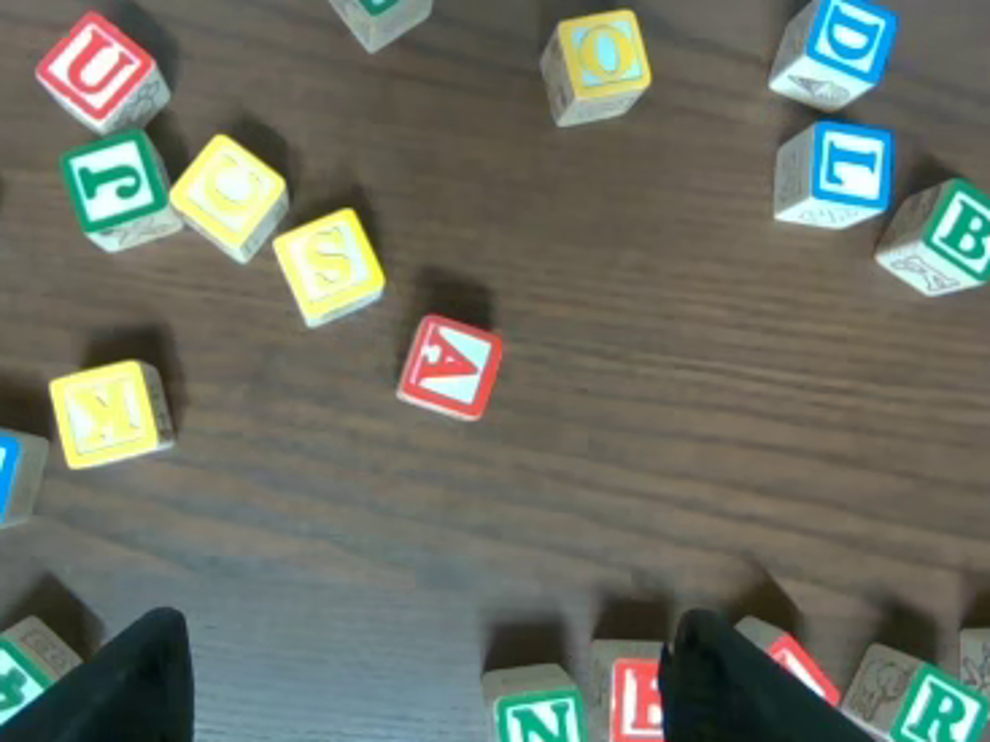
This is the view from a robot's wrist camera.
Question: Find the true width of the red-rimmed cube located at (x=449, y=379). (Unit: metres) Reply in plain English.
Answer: The red-rimmed cube located at (x=449, y=379) has a width of 0.031 metres.

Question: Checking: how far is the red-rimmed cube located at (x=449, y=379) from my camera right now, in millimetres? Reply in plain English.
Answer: The range from the camera to the red-rimmed cube located at (x=449, y=379) is 298 millimetres.

